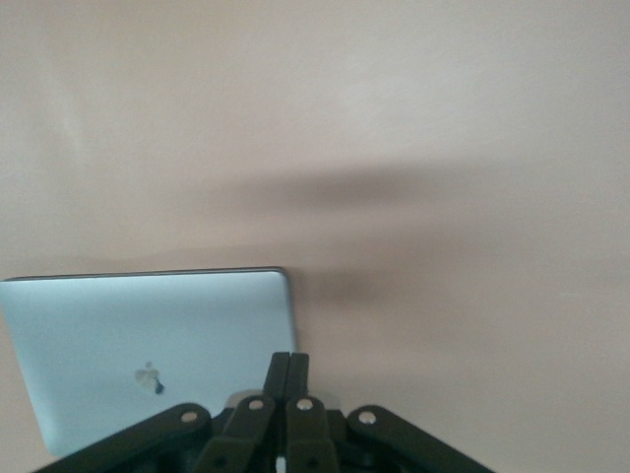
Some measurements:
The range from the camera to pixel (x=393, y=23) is 0.27 m.
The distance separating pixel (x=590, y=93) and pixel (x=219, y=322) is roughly 0.34 m.
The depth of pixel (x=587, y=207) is 0.28 m.
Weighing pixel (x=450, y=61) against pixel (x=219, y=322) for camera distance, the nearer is pixel (x=450, y=61).
